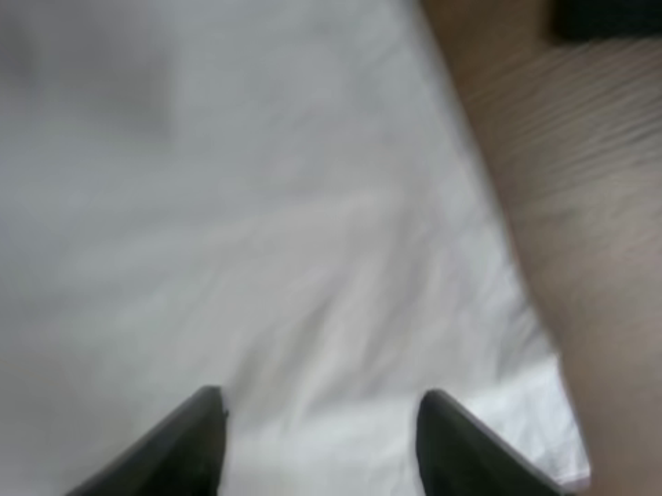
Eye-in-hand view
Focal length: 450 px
Operator: How far to go forward till I'm level with the white fabric at pixel (x=188, y=201)?
Robot: Around 0.101 metres to go.
Operator: To center the white fabric at pixel (x=188, y=201) on the gripper's axis, what sideways and vertical motion is required?
Robot: Just 0.054 metres to the left and 0.012 metres up.
